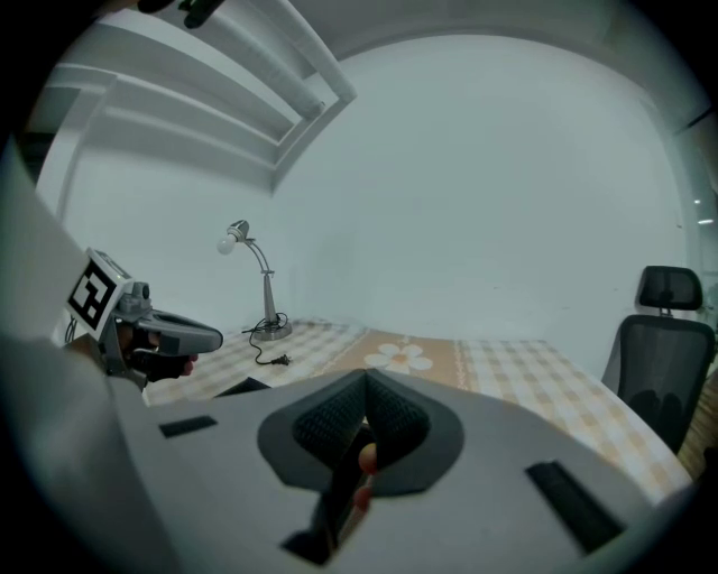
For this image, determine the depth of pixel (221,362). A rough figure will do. The depth is 15 in.
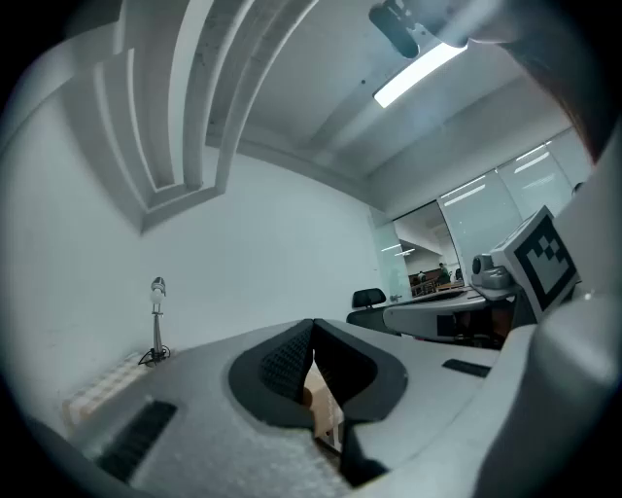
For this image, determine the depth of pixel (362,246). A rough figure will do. The depth is 70 in.
